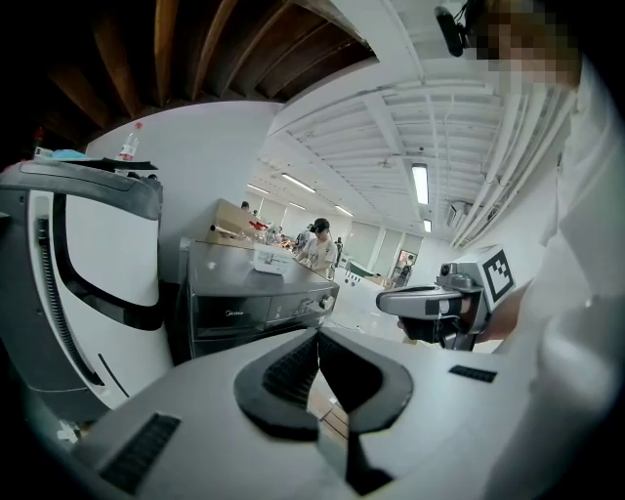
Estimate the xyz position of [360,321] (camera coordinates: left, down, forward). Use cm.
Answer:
(-91.0, 136.6, 265.3)

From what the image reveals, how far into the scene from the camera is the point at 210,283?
0.331 meters

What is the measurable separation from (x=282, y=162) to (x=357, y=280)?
3497mm

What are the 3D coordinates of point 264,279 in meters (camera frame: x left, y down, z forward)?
(0.171, 0.095, 0.483)

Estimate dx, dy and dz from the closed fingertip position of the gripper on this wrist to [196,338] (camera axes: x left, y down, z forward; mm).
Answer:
(297, 160, 164)

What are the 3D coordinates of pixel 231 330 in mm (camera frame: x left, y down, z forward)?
(218, 209, 334)

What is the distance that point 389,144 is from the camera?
57.49 inches

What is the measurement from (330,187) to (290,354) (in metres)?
4.607

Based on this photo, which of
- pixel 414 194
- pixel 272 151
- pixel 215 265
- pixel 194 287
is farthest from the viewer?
pixel 272 151

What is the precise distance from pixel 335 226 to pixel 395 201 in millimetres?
2364

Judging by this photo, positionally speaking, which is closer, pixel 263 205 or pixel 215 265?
pixel 215 265

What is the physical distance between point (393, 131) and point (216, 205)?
7.119 ft

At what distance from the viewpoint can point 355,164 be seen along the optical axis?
2613 mm

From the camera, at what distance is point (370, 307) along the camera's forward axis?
3095 mm

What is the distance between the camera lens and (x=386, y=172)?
2.466 m

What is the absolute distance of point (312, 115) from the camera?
4.407 feet

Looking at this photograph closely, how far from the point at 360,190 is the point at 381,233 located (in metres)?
1.737

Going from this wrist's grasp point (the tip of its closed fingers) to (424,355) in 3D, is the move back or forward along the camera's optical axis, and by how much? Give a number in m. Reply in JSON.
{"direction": "back", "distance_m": 0.061}

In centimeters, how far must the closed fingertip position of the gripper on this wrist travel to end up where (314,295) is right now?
45.3

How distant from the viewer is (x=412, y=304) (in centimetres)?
15.9

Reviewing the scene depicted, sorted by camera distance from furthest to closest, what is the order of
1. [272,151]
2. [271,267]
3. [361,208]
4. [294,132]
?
[361,208] > [272,151] > [294,132] > [271,267]

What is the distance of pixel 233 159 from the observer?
1.317 m

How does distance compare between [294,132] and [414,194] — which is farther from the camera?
[414,194]

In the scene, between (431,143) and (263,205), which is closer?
(431,143)

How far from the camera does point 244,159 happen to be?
140.6 cm

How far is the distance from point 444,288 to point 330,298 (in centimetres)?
48.6

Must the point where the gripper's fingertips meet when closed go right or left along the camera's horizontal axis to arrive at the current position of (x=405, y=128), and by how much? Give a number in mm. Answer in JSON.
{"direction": "right", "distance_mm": 1086}
